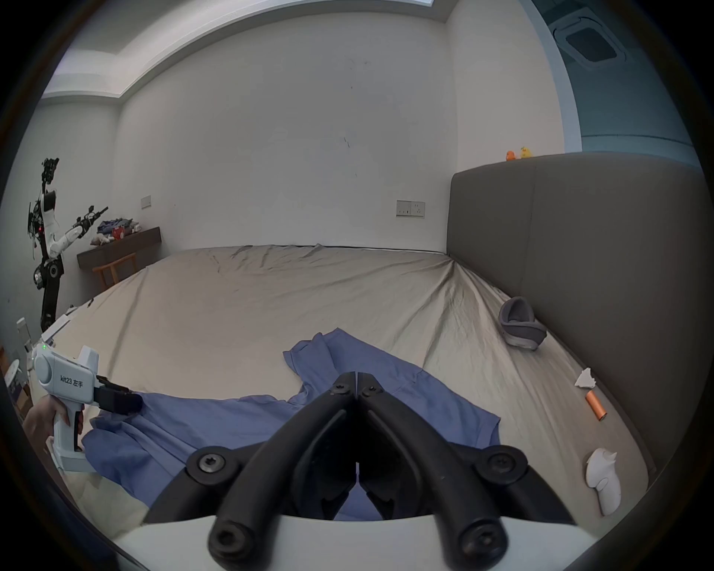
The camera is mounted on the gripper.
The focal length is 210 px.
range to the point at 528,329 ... 35 cm.
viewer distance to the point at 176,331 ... 42 cm.
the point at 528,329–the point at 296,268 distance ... 84 cm.
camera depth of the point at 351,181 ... 114 cm.
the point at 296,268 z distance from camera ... 88 cm.
